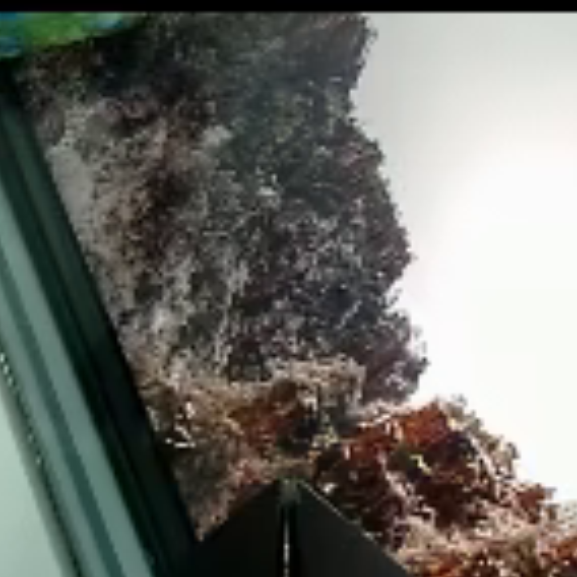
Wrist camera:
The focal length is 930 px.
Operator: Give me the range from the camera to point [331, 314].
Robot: Roughly 49.3 centimeters
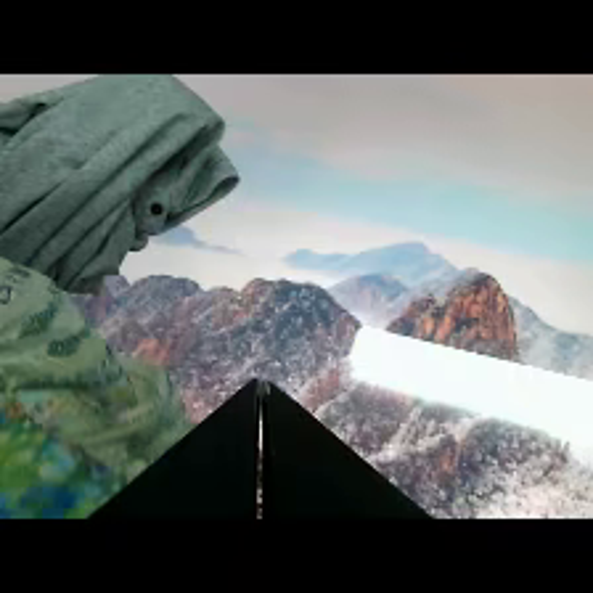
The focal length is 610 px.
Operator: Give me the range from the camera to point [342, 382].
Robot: Roughly 60.2 centimeters
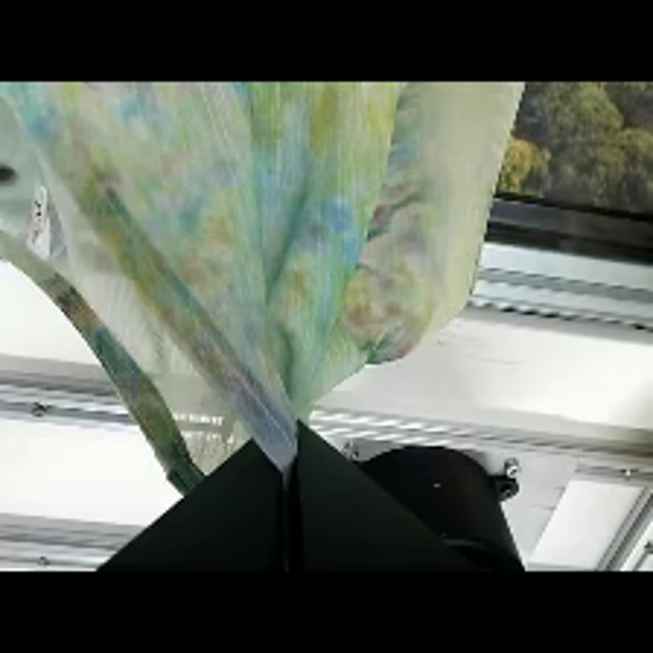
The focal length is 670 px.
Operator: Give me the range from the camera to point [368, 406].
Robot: Roughly 41.4 centimeters
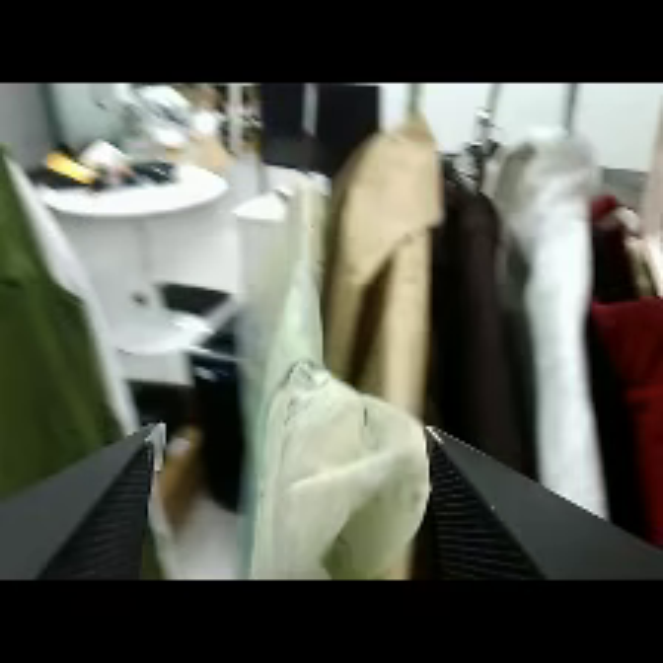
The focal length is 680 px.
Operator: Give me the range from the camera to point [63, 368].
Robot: Roughly 104.3 centimeters
